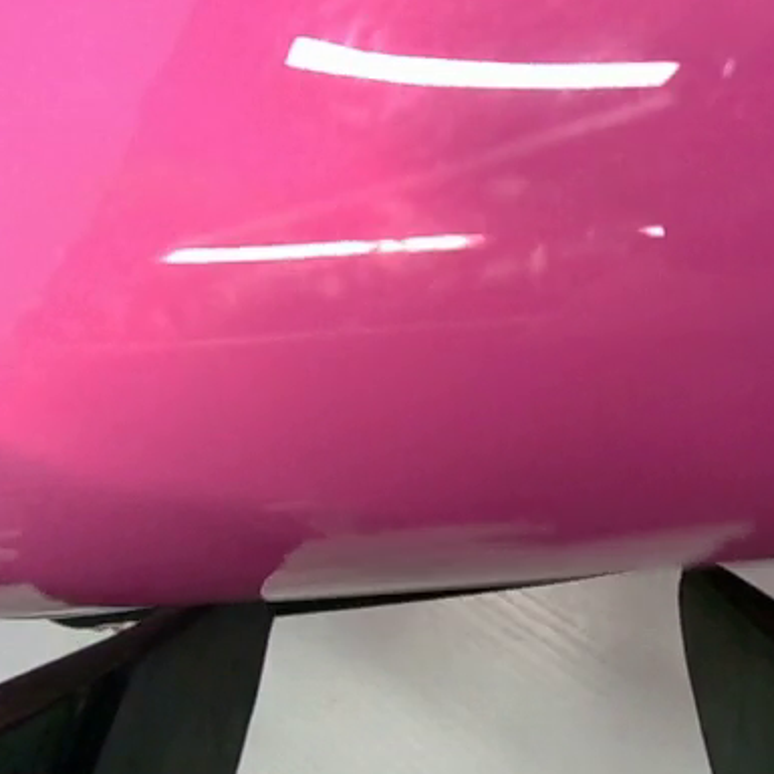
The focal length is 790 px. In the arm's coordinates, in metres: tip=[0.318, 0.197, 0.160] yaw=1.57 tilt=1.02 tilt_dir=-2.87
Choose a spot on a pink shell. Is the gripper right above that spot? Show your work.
Pink shell: pixel (498, 285)
Spot straight below the gripper: (637, 568)
Error right in the picture ~ 0.041 m, ignoring height (the point only appears left of the landing spot because of the viewpoint)
Error up in the picture ~ 0.027 m
Picture right, in the arm's axes = (cos(yaw), sin(yaw)) = (cos(1.57), sin(1.57)) = (0.001, 1.000)
Picture up, in the arm's axes = (-sin(yaw), cos(yaw)) = (-1.000, 0.001)
Move = error right * picture right + error up * picture up = 0.041 * (0.001, 1.000) + 0.027 * (-1.000, 0.001) = (-0.027, 0.041) m
Target = tip + move = (0.318, 0.197) + (-0.027, 0.041) = (0.291, 0.238) m
Distance to move = sqrt((-0.027)**2 + 0.041**2) = 0.049 m
Lined up (within 0.02 m)? 0.049 >= 0.02, so no
